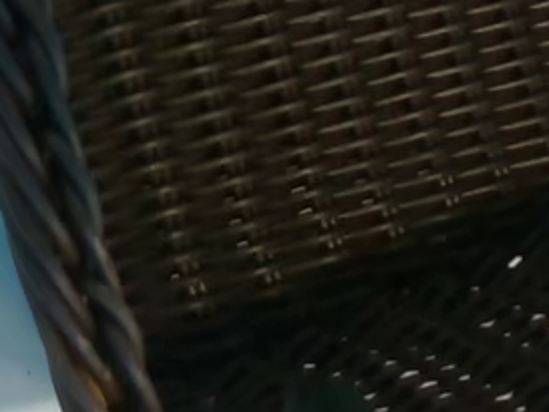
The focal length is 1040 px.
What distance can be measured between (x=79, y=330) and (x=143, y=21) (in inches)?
3.23

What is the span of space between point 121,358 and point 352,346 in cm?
8.3

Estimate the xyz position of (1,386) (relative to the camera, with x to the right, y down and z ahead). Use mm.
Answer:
(-52, 35, 200)

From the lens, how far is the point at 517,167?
242mm

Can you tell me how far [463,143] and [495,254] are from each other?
0.081 ft

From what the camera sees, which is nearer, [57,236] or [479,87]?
[57,236]

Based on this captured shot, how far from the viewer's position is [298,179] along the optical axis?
0.215 metres

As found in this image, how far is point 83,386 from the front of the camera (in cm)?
13.4

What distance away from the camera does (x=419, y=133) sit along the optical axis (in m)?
0.228

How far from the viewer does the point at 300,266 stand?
216 mm

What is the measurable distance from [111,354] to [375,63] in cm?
10.8

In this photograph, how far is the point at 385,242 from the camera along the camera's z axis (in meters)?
0.226

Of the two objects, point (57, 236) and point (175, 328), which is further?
point (175, 328)

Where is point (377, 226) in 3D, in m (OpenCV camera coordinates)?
(0.021, 0.004, 0.225)

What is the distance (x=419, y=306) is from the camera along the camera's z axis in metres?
0.221

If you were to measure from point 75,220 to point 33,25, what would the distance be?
2.6 cm

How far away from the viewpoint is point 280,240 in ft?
0.702

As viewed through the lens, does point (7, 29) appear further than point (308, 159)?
No

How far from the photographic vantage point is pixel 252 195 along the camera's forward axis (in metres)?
0.210

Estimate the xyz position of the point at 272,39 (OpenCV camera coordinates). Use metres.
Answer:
(0.000, -0.034, 0.210)

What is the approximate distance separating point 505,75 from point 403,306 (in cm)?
5.9
